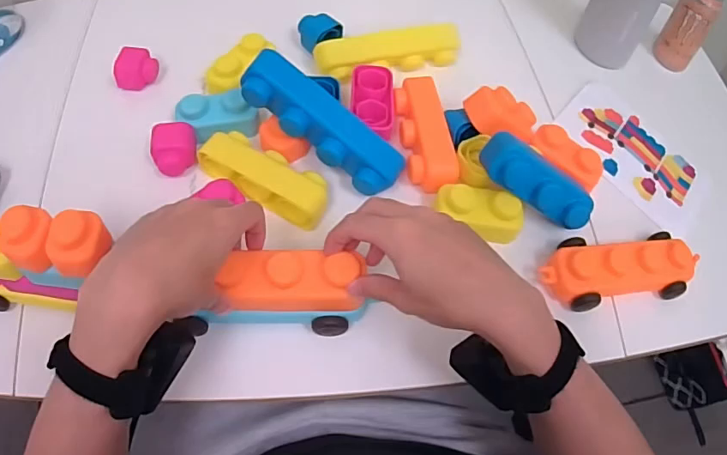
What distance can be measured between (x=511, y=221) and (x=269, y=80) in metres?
0.265

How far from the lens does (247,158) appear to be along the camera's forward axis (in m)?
0.492

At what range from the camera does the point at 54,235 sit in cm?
33.2

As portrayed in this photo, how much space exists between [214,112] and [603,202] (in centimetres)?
44.6

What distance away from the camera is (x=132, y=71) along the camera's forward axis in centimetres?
53.9

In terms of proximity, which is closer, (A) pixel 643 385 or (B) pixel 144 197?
(B) pixel 144 197

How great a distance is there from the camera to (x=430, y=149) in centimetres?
51.6

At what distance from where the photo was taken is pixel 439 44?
61.9 cm

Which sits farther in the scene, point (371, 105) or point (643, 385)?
point (643, 385)

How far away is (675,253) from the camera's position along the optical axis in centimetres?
50.1

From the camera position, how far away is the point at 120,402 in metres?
0.290

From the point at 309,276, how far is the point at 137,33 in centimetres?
44.8

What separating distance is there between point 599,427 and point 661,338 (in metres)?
0.209

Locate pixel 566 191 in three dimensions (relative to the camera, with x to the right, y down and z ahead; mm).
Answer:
(201, -36, 492)

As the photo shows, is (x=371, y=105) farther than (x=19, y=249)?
Yes

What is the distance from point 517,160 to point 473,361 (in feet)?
0.616

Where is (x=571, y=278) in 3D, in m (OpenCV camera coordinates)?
(0.203, 0.048, 0.481)

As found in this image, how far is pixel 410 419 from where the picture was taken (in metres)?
0.481

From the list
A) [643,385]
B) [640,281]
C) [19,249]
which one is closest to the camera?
[19,249]

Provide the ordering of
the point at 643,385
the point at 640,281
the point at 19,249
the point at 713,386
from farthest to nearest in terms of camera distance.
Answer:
the point at 643,385 > the point at 713,386 > the point at 640,281 > the point at 19,249

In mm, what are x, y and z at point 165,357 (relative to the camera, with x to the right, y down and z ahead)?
(-136, 90, 338)

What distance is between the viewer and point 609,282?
0.484 metres

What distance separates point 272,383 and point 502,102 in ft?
1.162
